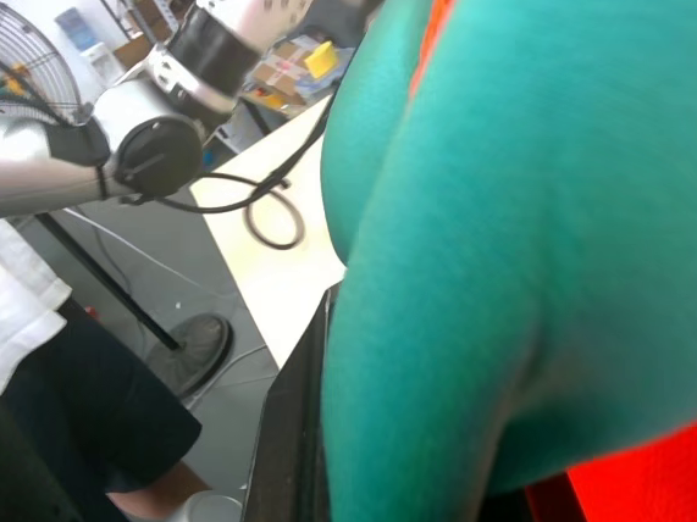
Q: From the camera, how far is the spot at <604, 434>?
a) 47.9 centimetres b) 23.9 centimetres c) 6.0 centimetres d) 11.9 centimetres
A: c
Q: Which one is closer to the lens, the spot at <73, 509> or the spot at <270, 455>, in this image?
a) the spot at <270, 455> b) the spot at <73, 509>
A: a
Q: Measure the straight-line distance from the spot at <270, 455> to the spot at <6, 516>.
a) 23.2 centimetres b) 37.3 centimetres
A: a
Q: What's the depth of the spot at <6, 516> in this frame?
a) 14.5 centimetres b) 32.4 centimetres c) 21.7 centimetres d) 9.7 centimetres
A: c
Q: How far into the scene is the spot at <165, 90>, counting from the camera?
a) 17.2 centimetres b) 33.3 centimetres
A: b
